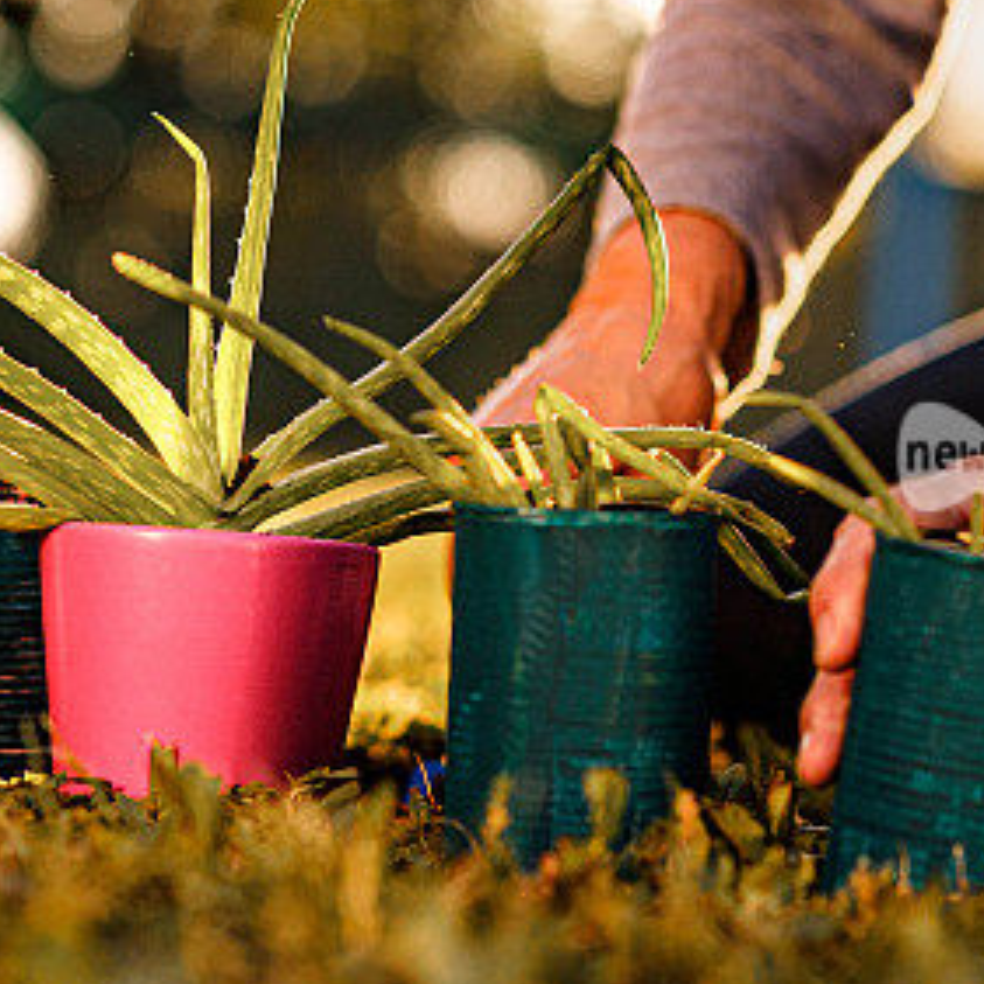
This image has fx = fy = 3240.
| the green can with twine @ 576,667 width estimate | 7.7 centimeters |
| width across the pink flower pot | 9.8 centimeters |
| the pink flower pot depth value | 99.7 centimeters |
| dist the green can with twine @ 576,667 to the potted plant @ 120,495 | 18.0 centimeters |
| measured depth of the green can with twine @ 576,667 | 93.5 centimeters |
